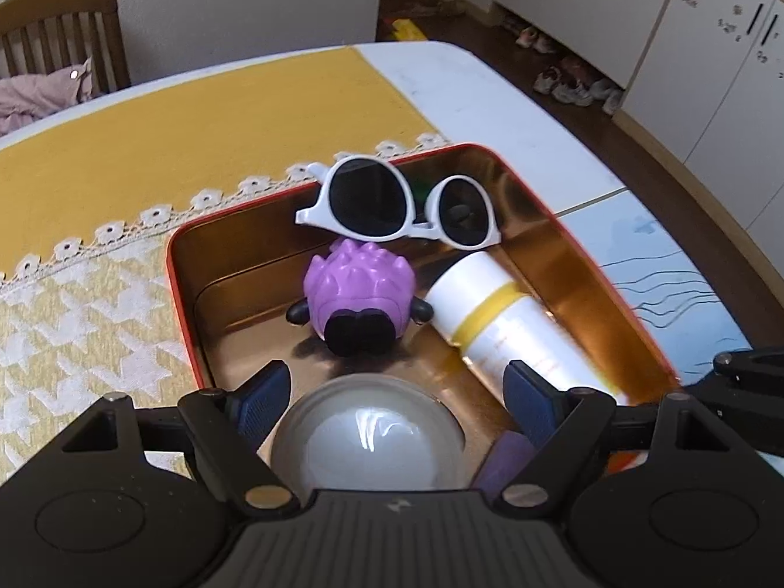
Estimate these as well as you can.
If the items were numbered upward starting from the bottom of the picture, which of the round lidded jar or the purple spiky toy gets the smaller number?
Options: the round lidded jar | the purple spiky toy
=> the round lidded jar
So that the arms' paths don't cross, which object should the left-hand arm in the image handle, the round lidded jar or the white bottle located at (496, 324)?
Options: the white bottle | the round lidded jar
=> the round lidded jar
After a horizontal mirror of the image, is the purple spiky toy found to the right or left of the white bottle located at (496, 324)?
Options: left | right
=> right
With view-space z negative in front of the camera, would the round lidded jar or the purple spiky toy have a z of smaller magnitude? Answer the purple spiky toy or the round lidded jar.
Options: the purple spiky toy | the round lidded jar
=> the round lidded jar
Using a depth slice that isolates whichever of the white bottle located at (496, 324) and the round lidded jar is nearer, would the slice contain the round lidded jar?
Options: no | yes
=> yes
